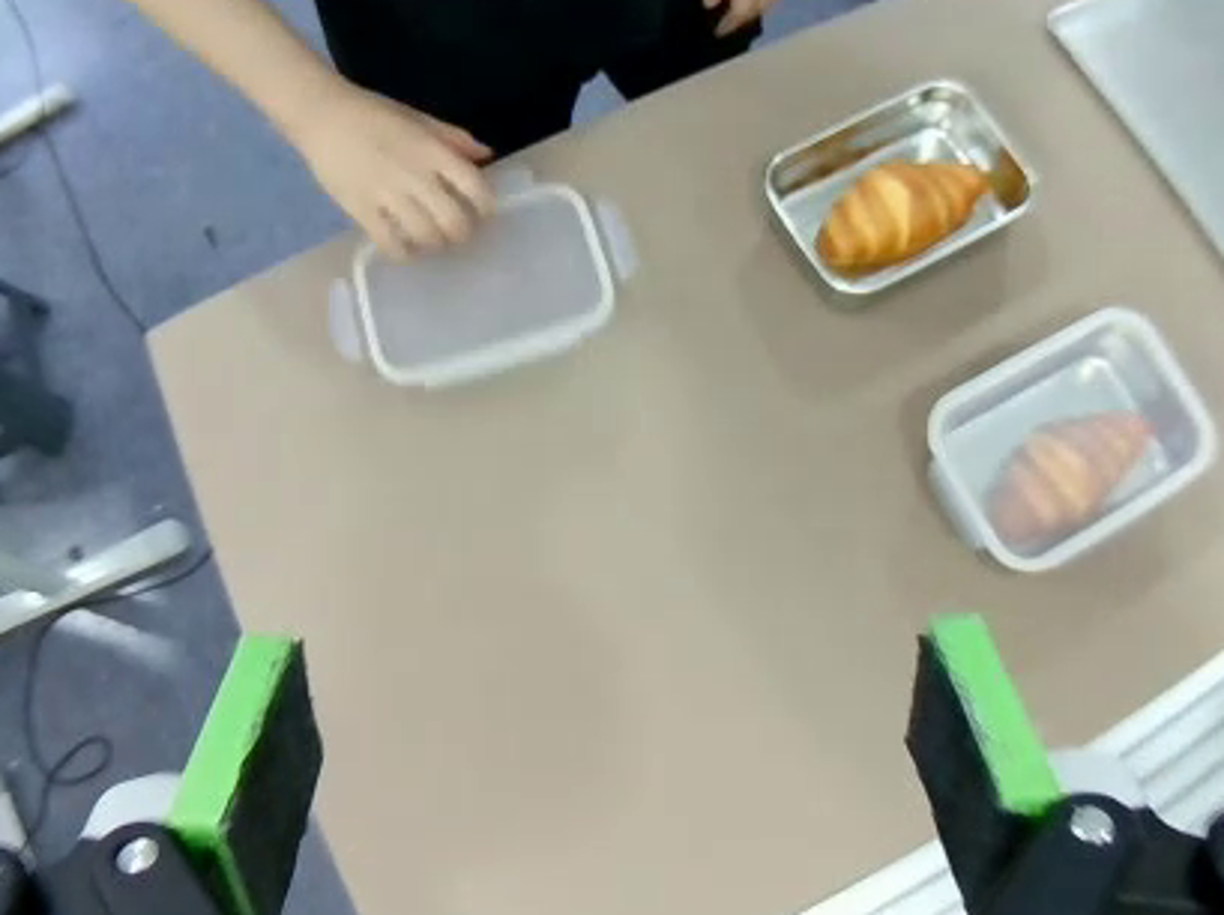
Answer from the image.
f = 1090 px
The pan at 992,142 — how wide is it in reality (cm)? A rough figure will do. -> I'd say 13 cm.
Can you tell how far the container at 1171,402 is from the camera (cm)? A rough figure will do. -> About 70 cm.
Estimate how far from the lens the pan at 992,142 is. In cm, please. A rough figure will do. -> 79 cm, roughly.
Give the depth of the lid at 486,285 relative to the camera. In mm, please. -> The lid at 486,285 sits about 789 mm away.
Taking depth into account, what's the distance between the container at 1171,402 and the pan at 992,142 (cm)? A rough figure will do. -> My estimate is 24 cm.
